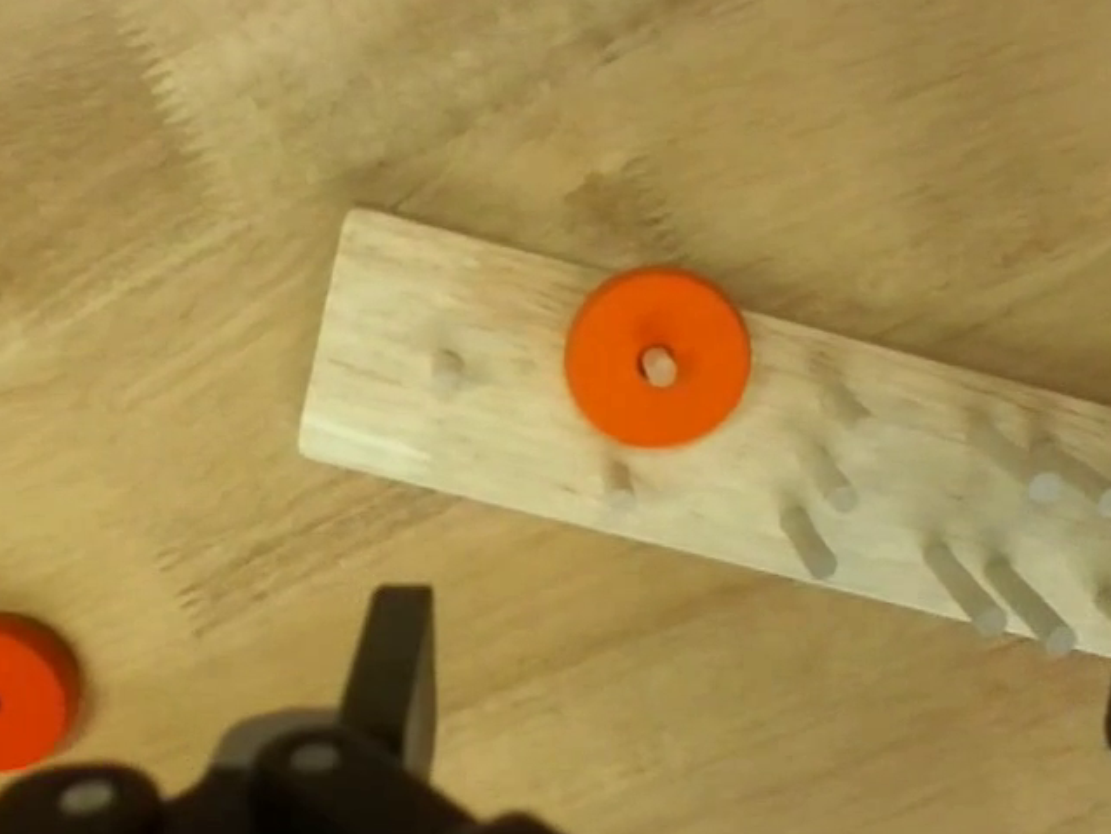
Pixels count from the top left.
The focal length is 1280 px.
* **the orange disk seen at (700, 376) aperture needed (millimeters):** 39
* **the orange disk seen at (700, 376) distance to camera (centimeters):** 26.4
